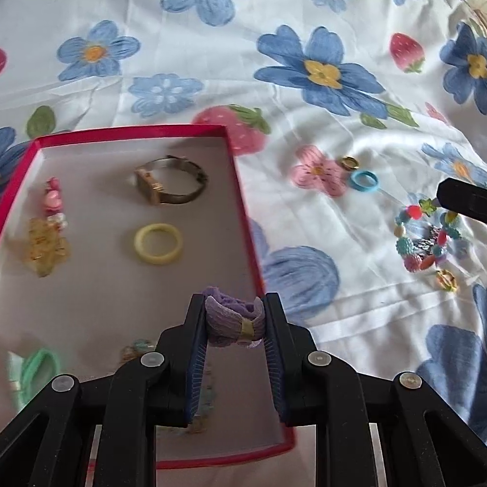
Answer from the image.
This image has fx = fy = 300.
Q1. Suppose the image is cut down the middle and the two halves trade places. Would the watch then sit in the right-hand half?
A1. yes

Q2. If the camera turned away from the red-rimmed box @ (104, 298) by mistake, from which edge of the view would the red-rimmed box @ (104, 298) leave, left or right?
A2. left

Q3. After a vertical flip of this frame, where would the red-rimmed box @ (104, 298) appear: right or left?
A3. left

Q4. To centre the watch in the next shot, should the wrist yaw right or left?
A4. left

